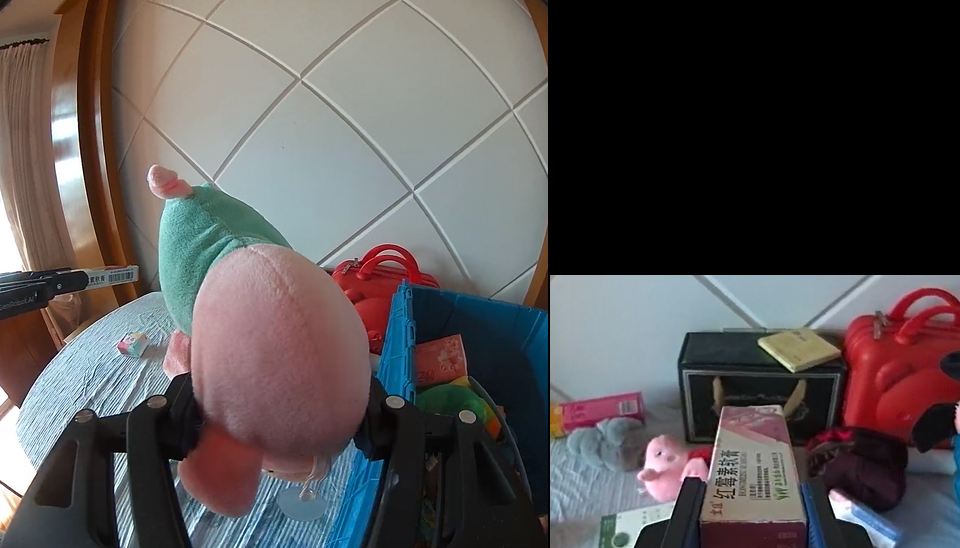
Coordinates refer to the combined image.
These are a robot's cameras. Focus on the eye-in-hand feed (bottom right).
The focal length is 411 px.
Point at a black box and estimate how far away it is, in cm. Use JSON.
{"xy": [756, 381], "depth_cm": 67.7}
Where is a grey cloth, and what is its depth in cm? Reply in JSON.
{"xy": [604, 445], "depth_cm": 68.7}
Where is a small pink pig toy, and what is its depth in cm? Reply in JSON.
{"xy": [663, 458], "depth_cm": 64.0}
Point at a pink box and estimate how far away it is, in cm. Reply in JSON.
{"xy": [594, 411], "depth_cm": 75.0}
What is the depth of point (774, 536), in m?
0.103
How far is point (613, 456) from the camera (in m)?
0.681
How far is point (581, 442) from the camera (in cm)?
69.8
